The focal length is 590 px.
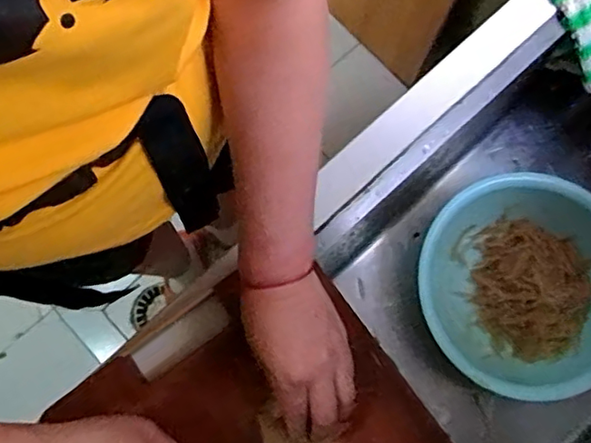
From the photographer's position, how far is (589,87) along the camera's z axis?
60.4 cm

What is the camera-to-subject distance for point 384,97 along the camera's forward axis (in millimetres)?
1383

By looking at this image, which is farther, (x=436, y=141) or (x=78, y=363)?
(x=78, y=363)

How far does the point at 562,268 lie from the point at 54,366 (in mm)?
1016

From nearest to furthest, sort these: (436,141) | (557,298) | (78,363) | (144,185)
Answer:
(144,185) < (436,141) < (557,298) < (78,363)

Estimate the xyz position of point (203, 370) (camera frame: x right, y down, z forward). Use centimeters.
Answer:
(-7.7, 12.6, 50.0)

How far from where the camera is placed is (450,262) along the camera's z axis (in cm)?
73.0

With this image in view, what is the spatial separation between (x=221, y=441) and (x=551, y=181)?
1.543 ft

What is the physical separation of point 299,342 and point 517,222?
43.1 centimetres

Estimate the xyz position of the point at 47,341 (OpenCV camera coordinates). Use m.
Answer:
(-0.516, 0.251, 1.249)

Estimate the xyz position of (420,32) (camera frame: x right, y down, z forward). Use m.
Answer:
(0.249, -0.376, 1.153)

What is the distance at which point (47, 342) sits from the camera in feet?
4.098

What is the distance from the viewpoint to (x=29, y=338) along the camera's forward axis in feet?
4.105

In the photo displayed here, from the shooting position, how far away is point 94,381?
48.4cm

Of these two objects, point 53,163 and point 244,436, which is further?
point 244,436

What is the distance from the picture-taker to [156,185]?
1.233ft

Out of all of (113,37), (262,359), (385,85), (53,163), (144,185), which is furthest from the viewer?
(385,85)

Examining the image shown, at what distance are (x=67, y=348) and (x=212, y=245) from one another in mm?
366

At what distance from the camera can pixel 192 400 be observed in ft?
1.615

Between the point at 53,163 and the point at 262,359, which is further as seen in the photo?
the point at 262,359

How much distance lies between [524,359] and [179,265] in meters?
0.674

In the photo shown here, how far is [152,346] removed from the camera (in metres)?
0.502

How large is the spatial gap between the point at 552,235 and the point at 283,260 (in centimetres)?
44.2
